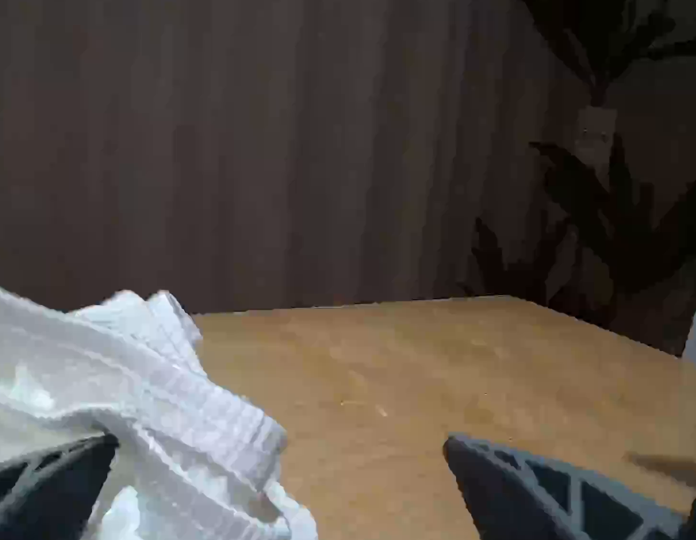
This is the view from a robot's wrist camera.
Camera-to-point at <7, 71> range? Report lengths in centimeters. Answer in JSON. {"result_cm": 63.8}
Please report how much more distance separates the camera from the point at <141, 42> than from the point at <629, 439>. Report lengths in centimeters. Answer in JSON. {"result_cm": 47.3}
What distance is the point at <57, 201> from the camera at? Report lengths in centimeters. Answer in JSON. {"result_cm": 71.9}
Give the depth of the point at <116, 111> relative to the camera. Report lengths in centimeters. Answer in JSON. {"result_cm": 73.7}
